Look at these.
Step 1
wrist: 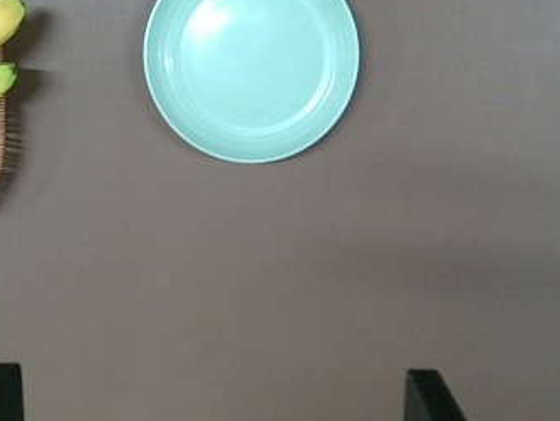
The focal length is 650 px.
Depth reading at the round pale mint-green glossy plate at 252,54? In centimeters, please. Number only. 60.7
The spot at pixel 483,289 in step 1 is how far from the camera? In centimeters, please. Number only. 67.0
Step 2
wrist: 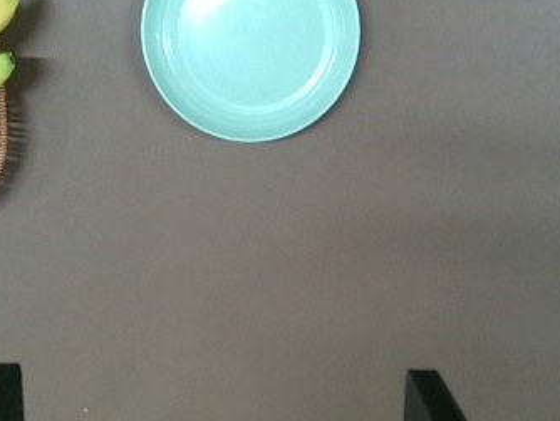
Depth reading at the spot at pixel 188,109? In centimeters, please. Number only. 59.9
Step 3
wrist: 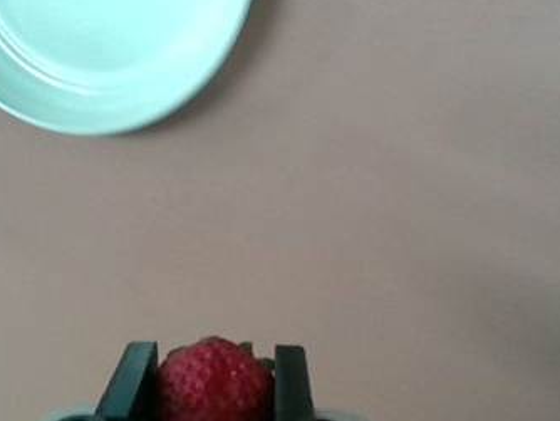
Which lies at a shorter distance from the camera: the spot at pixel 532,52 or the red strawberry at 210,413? red strawberry at 210,413
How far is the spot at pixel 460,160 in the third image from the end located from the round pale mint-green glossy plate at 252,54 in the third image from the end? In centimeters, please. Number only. 22.7
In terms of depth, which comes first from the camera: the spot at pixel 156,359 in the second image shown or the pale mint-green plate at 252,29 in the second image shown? pale mint-green plate at 252,29 in the second image shown
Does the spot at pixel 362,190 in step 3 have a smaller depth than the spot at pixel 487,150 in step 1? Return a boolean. true
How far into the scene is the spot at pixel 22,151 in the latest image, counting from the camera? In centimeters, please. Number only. 37.7
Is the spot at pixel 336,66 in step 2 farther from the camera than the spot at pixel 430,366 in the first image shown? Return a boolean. false
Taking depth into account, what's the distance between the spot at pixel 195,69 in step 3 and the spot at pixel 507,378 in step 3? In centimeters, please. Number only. 22.4
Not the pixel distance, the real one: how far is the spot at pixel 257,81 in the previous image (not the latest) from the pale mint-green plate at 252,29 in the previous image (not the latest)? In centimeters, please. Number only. 4.8
